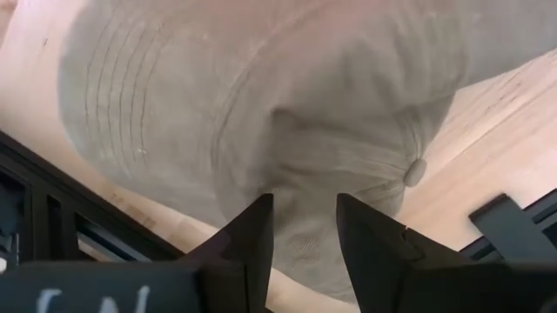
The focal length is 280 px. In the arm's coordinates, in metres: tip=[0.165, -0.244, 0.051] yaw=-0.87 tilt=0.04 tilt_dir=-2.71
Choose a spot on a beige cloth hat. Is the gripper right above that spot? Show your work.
Beige cloth hat: at (237, 99)
Where the gripper would land: (301, 169)
Error right in the picture ~ -0.032 m
Error up in the picture ~ 0.035 m
Picture right, in the arm's axes = (cos(yaw), sin(yaw)) = (cos(-0.87), sin(-0.87)) = (0.645, -0.764)
Picture up, in the arm's axes = (-sin(yaw), cos(yaw)) = (0.764, 0.645)
Move = error right * picture right + error up * picture up = -0.032 * (0.645, -0.764) + 0.035 * (0.764, 0.645) = (0.006, 0.047) m
Goal = tip + move = (0.165, -0.244) + (0.006, 0.047) = (0.171, -0.197) m
Distance to move = sqrt(0.006**2 + 0.047**2) = 0.047 m
Lined up (within 0.02 m)? 0.047 >= 0.02, so no
